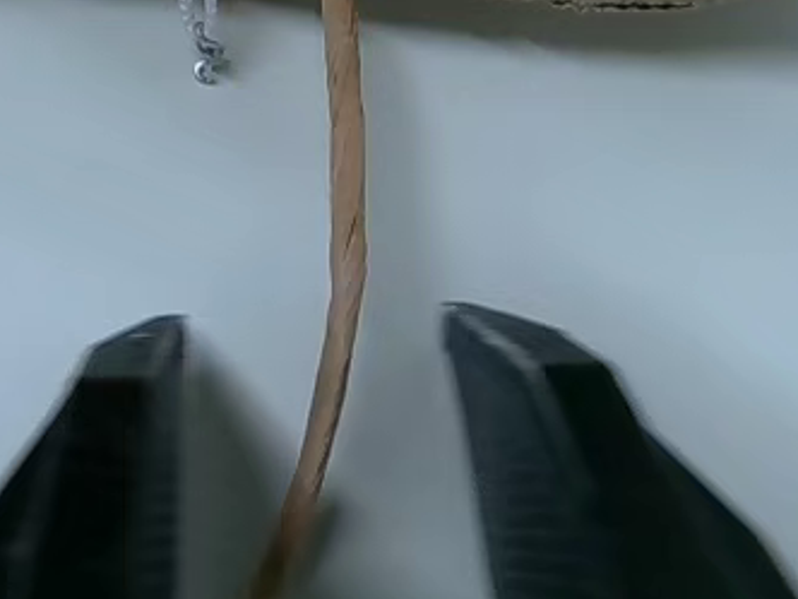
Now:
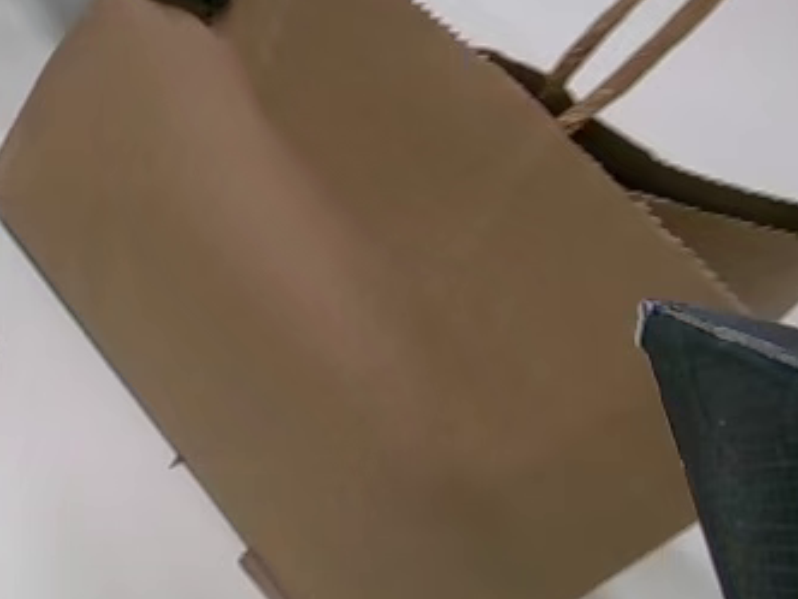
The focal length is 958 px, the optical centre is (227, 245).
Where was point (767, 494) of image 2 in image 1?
on the gripper
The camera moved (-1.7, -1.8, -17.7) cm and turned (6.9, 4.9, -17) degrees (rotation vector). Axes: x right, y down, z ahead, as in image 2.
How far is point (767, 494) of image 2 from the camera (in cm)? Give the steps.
Same point in image 1: it moves with the camera, so can't triangulate
Depth by eye ≈ 7.9 cm
